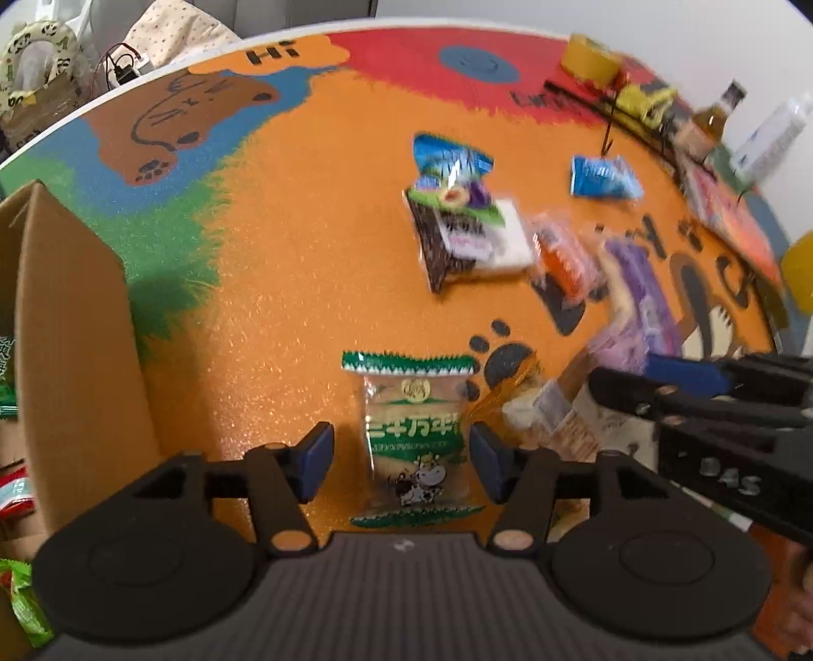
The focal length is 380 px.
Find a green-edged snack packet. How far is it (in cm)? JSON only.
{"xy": [413, 398], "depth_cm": 16.6}
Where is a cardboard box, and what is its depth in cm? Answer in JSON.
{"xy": [83, 434], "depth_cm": 8.6}
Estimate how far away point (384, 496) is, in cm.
15.2
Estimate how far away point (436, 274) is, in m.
0.198
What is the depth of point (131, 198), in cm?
20.8
